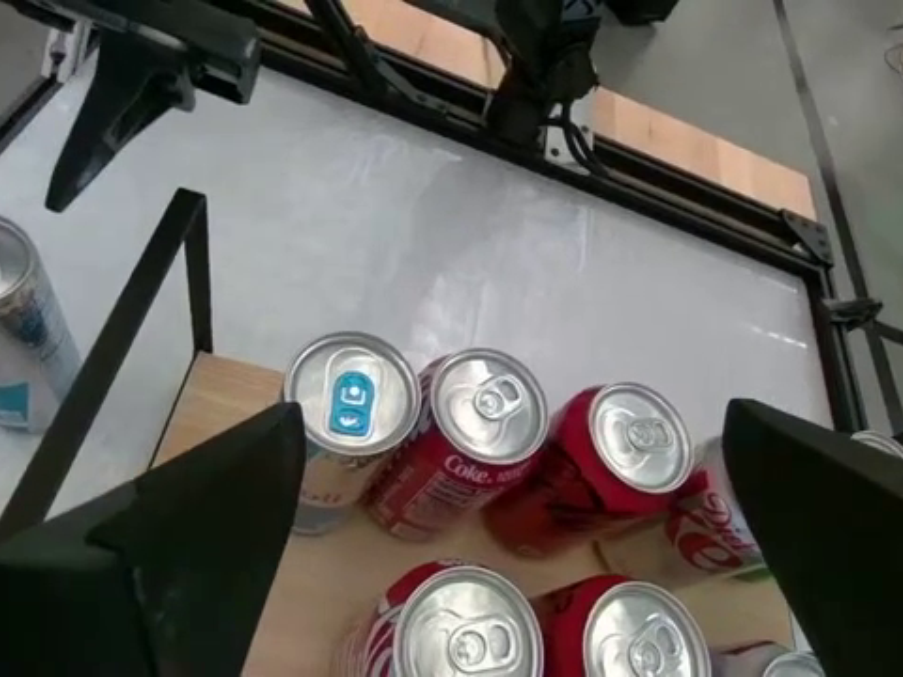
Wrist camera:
Give the lateral move that would center the gripper on the blue-tabbed can at pixel column 352, row 399.
Answer:
5.1cm to the left.
How far forward, along the gripper's axis, is the blue-tabbed can at pixel column 352, row 399 from the tips of the jaws?
Answer:
Around 11.1cm.
